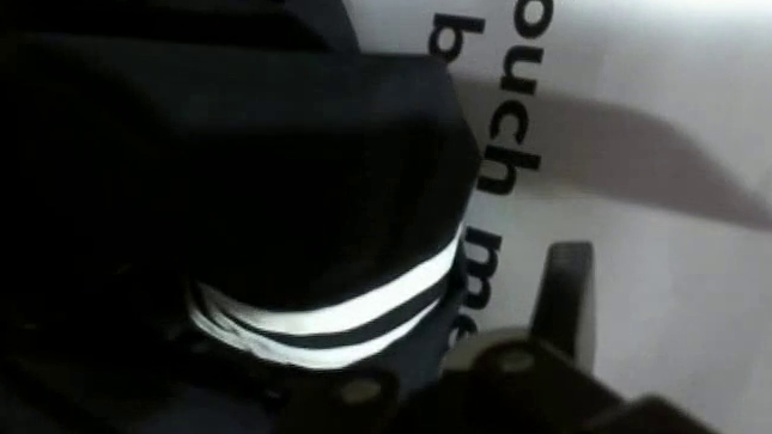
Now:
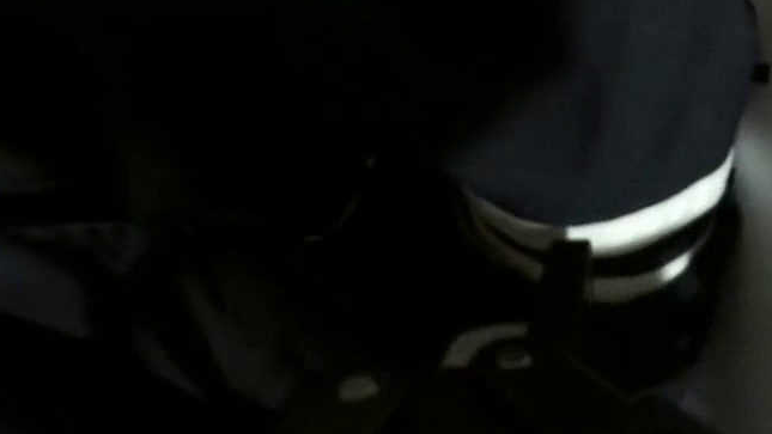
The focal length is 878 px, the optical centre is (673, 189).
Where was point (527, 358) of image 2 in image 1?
on the gripper
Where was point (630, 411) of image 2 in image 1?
on the gripper
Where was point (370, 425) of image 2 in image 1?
on the gripper
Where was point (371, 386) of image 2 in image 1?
on the gripper
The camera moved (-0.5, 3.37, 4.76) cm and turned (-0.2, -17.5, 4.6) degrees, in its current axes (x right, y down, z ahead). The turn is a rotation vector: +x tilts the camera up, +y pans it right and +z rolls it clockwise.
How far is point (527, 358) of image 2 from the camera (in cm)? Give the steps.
Same point in image 1: it moves with the camera, so can't triangulate
Depth by eye ≈ 11.5 cm
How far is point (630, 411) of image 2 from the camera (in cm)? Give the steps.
Same point in image 1: it moves with the camera, so can't triangulate
Depth by eye ≈ 9.6 cm
